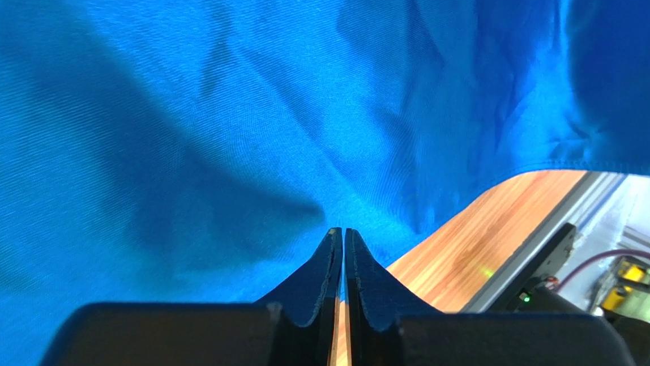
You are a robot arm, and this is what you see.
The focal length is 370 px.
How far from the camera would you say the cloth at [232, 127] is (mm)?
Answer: The cloth at [232, 127] appears at a camera distance of 118 mm.
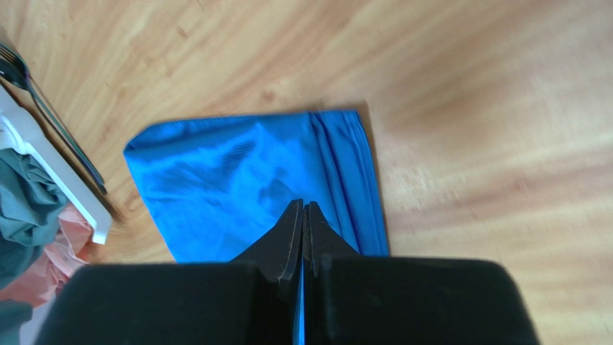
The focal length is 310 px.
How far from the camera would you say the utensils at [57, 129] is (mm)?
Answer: The utensils at [57, 129] appears at a camera distance of 393 mm.
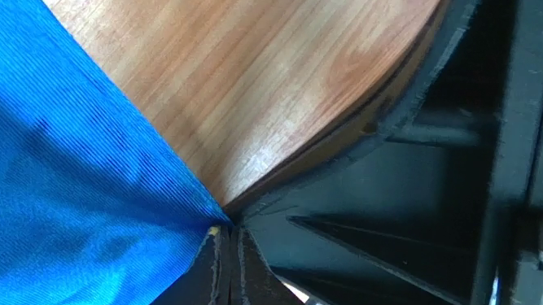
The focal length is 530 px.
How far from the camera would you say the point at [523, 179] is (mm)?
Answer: The point at [523, 179] appears at a camera distance of 91 mm.
